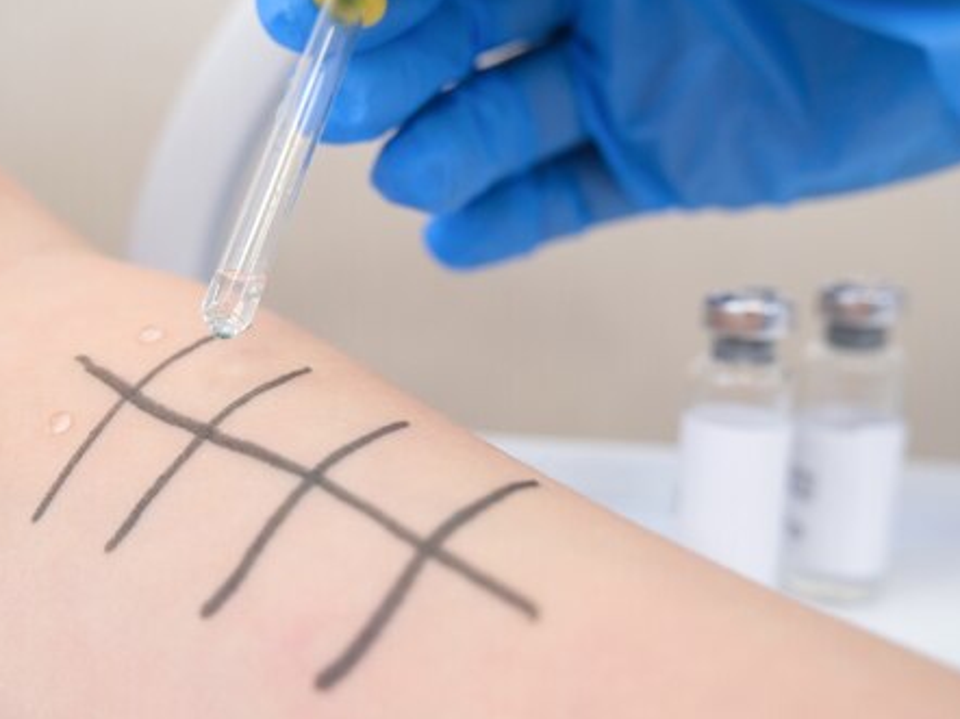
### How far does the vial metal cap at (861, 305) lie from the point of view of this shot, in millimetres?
327

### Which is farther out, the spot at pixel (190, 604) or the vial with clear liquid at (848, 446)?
vial with clear liquid at (848, 446)

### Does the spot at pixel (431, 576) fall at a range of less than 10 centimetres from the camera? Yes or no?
no

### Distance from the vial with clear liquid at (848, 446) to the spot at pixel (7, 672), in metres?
0.160

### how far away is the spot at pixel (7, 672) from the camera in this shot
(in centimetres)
23.4

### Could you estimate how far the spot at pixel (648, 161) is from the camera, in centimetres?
34.9

